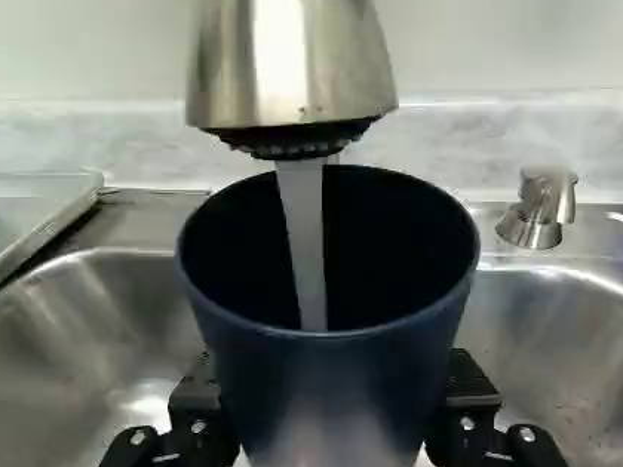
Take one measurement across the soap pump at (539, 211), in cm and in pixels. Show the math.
Real span ≈ 6.8 cm
Edges: (523, 248), (559, 168)
Span in pixels = √((559 - 523)² + (248 - 168)²) = 88 px
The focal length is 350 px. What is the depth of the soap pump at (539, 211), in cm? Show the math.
Depth = focal length · real span / span in pixels = 350 · 6.8 / 88 = 27.0 cm
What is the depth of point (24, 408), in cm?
31.4
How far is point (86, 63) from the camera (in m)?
0.38
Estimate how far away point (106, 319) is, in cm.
36.1
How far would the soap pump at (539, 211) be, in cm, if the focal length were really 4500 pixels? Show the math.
Depth = focal length · real span / span in pixels = 4500 · 6.8 / 88 = 347.7 cm
